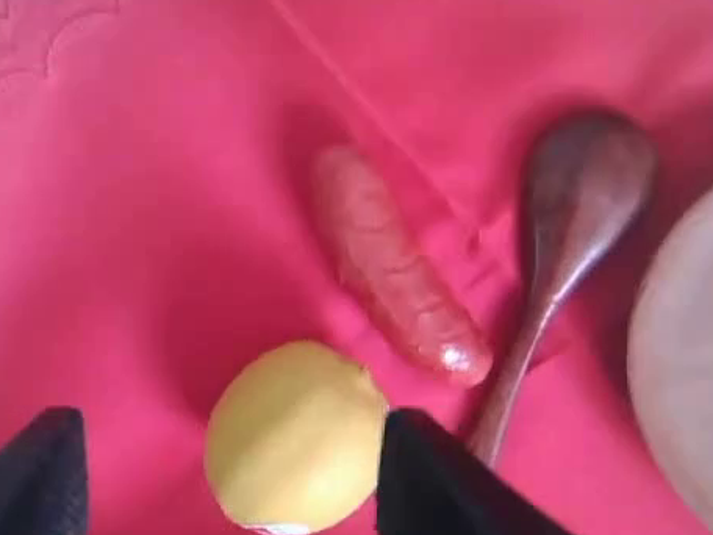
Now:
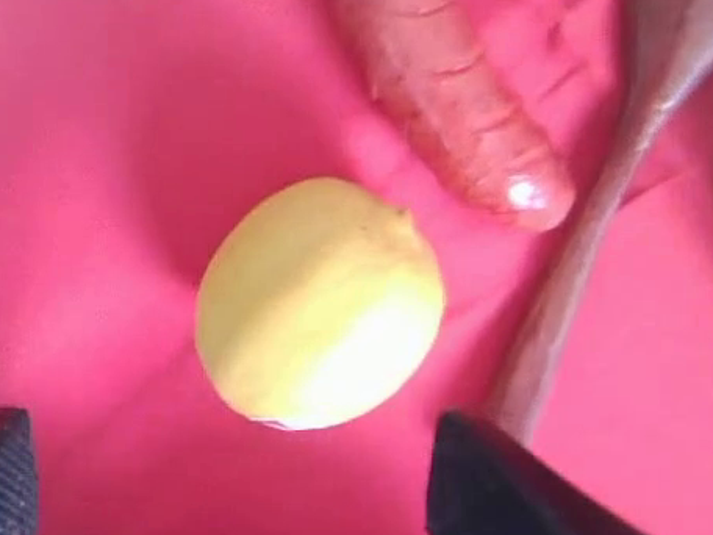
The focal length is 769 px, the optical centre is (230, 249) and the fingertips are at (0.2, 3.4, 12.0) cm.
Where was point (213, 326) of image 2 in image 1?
[219, 450]
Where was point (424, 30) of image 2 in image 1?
[377, 240]
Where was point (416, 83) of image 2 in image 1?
[372, 277]
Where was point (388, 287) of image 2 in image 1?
[350, 425]
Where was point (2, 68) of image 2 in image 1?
[62, 249]
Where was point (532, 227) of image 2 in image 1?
[460, 384]
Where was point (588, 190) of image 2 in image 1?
[503, 357]
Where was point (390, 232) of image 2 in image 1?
[351, 383]
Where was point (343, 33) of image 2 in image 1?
[319, 237]
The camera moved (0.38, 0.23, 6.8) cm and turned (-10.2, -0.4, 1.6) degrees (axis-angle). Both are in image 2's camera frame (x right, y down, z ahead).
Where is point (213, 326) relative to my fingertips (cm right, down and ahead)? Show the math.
Same point in image 1: (219, 450)
Lens distortion: small, but the point shifts too little to triangulate reliably
Depth ~ 18.8 cm
Right of the camera = (x - centre x) * depth / focal length = (213 - 230) * 18.8 / 769 = -0.4 cm
Down from the camera = (y - centre y) * depth / focal length = (326 - 249) * 18.8 / 769 = 1.9 cm
From the fingertips = (right, down, depth) - fingertips = (-0.4, 1.9, 18.8) - (0.2, 3.4, 12.0) = (-0.6, -1.5, 6.8) cm
Between the fingers? no
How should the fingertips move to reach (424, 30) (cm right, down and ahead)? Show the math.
Same point in image 1: (377, 240)
Lens distortion: small
Corrected for the turn = (377, 240) rotated by (10.2, 0.4, -1.6) degrees = (383, 97)
Parallax in y = 97 - 30 = 67 px
Pixels from centre = 97 - 249 = -152 px
Depth = (focal length * move down - pixels from centre * move ahead) / parallax = (769 * 0.23 - (-152) * 6.8) / 67 = (176.87 - (-1033.6)) / 67 = 1210.47 / 67 = 18.1 cm
Right of the camera = (x - centre x) * depth / focal length = (424 - 230) * 18.1 / 769 = 4.6 cm
Down from the camera = (y - centre y) * depth / focal length = (30 - 249) * 18.1 / 769 = -5.2 cm
From the fingertips = (right, down, depth) - fingertips = (4.6, -5.2, 18.1) - (0.2, 3.4, 12.0) = (4.4, -8.6, 6.1) cm
Between the fingers? no
